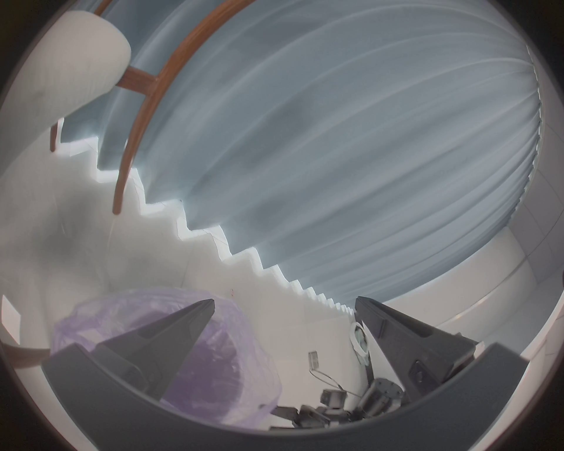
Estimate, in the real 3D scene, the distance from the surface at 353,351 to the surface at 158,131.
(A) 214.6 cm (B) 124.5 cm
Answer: (A)
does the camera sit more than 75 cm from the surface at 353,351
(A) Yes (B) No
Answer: (A)
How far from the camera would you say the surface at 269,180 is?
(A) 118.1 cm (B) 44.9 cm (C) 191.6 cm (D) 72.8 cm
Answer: (B)
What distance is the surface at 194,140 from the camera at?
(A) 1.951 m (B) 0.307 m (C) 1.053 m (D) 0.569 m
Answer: (B)
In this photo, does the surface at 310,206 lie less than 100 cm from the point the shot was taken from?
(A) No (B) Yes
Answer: (B)
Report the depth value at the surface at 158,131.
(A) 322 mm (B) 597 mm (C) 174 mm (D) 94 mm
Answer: (A)
